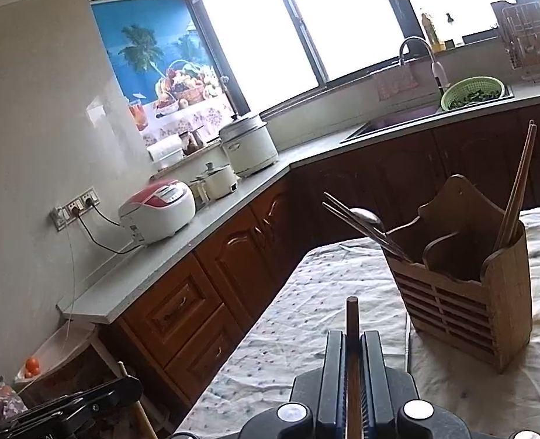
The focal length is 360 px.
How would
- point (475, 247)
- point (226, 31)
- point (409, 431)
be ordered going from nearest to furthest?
point (409, 431) → point (475, 247) → point (226, 31)

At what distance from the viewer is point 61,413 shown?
167 mm

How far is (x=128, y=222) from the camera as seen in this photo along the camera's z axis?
1462 mm

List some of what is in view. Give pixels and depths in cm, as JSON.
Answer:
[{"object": "wooden utensil holder", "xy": [464, 297], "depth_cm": 28.8}]

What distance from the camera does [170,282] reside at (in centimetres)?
116.6

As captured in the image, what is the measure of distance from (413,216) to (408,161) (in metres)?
0.27

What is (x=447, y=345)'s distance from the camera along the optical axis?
0.36 m

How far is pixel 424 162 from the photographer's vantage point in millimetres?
1373

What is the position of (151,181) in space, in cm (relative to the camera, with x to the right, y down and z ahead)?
(-62.4, -20.1, 181.0)

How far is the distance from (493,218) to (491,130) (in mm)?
1115

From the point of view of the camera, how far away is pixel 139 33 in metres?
2.00

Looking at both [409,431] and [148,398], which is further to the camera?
[148,398]

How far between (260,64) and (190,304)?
1.84 m

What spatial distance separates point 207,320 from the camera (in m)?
1.25

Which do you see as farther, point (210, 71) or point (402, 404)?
point (210, 71)

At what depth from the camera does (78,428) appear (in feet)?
0.55

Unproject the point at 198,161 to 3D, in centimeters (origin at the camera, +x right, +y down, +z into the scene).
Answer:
(-42.4, -33.9, 206.3)

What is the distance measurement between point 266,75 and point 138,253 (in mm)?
1586
